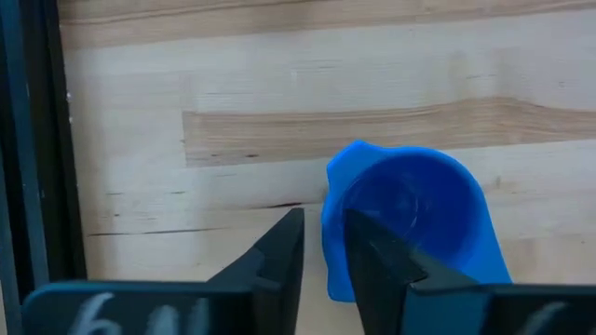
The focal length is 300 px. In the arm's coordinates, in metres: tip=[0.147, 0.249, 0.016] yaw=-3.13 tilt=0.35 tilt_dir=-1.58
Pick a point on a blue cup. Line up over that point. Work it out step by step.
Blue cup: pixel (409, 219)
Going straight down, the gripper lands at: (327, 222)
Error right in the picture: about 0.036 m
Error up in the picture: about -0.001 m
Picture right, in the arm's axes = (cos(yaw), sin(yaw)) = (cos(-3.13), sin(-3.13)) = (-1.000, -0.012)
Picture up, in the arm's axes = (-sin(yaw), cos(yaw)) = (0.012, -1.000)
Move = error right * picture right + error up * picture up = 0.036 * (-1.000, -0.012) + (-0.001) * (0.012, -1.000) = (-0.036, 0.001) m
Goal = tip + move = (0.147, 0.249) + (-0.036, 0.001) = (0.111, 0.250) m
Length of the move = sqrt((-0.036)^2 + 0.001^2) = 0.036 m
Lined up before moving (within 0.02 m)? 0.036 >= 0.02, so no
